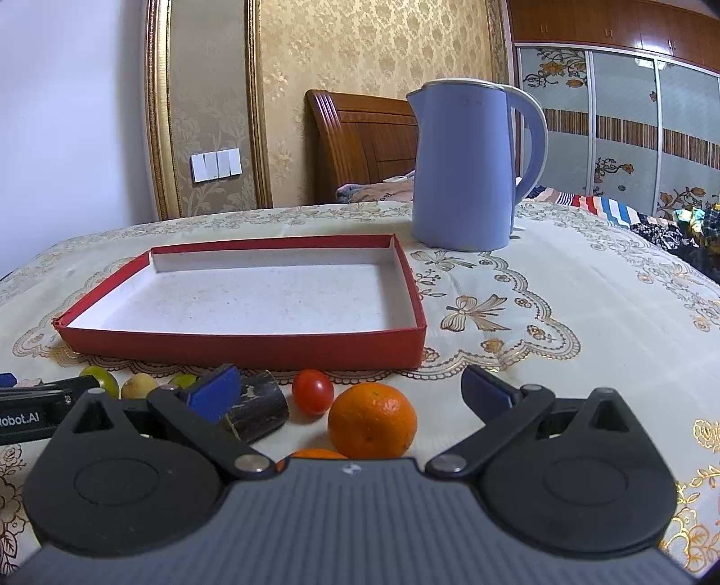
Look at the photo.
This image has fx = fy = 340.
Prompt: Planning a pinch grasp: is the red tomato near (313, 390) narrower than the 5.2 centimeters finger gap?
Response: Yes

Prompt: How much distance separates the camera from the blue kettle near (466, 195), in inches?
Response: Approx. 15.9 inches

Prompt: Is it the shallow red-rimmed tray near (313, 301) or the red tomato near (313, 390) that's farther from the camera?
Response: The shallow red-rimmed tray

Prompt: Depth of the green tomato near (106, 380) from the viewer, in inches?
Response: Approx. 6.9 inches

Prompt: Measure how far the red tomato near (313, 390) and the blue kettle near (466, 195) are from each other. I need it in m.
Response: Approx. 0.328 meters

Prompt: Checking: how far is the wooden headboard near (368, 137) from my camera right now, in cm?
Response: Approx. 134.8 centimeters

